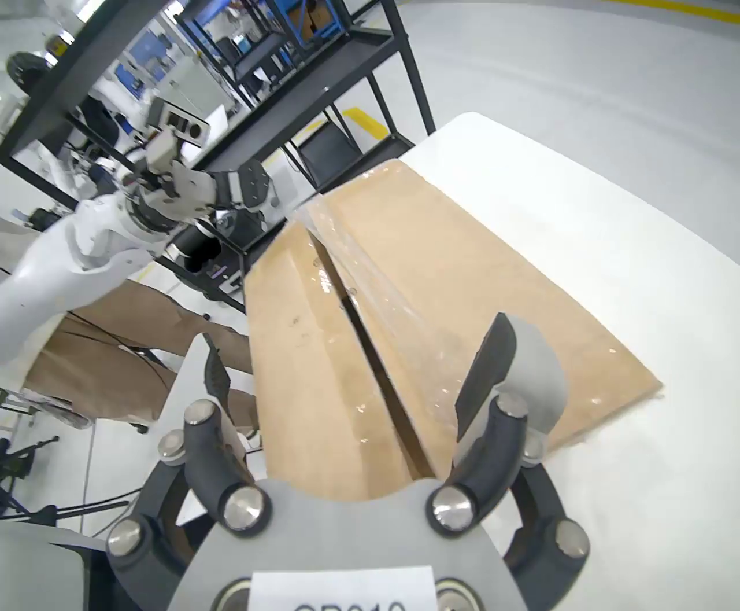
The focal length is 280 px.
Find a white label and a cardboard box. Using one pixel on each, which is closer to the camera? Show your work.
White label: pixel (381, 588), depth ≈ 5.0 cm
Cardboard box: pixel (368, 323), depth ≈ 21.1 cm
Compare the depths: 5.0 < 21.1
Answer: white label
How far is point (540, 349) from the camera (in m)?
0.081
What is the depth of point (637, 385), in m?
0.129
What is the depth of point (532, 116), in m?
1.223
